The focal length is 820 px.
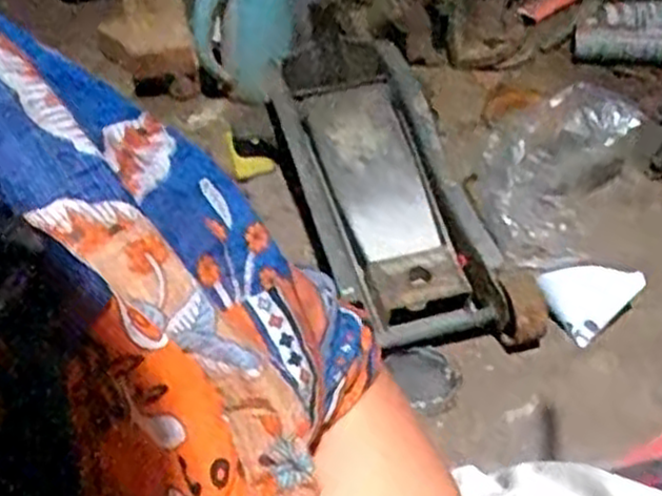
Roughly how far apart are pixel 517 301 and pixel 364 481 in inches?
29.19

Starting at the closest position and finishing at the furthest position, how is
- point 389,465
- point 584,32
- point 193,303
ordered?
point 193,303, point 389,465, point 584,32

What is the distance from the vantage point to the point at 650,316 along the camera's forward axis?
1067 millimetres

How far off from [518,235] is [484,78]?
0.414 metres

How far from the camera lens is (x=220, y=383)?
10.17 inches

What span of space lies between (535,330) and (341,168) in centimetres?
34.7

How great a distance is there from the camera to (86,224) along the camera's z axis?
0.779 feet

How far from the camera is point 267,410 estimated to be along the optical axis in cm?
26.2

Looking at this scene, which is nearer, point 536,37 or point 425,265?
point 425,265

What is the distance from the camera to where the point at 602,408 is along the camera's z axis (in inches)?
37.16

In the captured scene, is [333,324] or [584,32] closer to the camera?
[333,324]

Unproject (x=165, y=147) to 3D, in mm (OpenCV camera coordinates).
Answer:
(-59, -36, 293)

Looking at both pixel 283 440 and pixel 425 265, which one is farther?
pixel 425 265

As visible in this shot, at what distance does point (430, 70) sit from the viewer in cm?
147.1

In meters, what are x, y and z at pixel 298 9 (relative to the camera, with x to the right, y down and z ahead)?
(-0.052, -0.379, 1.299)

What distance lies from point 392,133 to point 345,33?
0.242 meters

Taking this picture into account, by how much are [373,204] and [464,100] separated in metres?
0.424

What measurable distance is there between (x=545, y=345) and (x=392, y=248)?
0.237 m

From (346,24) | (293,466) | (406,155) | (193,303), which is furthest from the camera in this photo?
(346,24)

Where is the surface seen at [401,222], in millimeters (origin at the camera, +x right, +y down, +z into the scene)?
(97, -35, 1120)

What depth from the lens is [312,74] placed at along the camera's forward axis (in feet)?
4.186

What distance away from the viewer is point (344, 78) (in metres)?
1.244

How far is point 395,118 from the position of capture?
118.3 centimetres
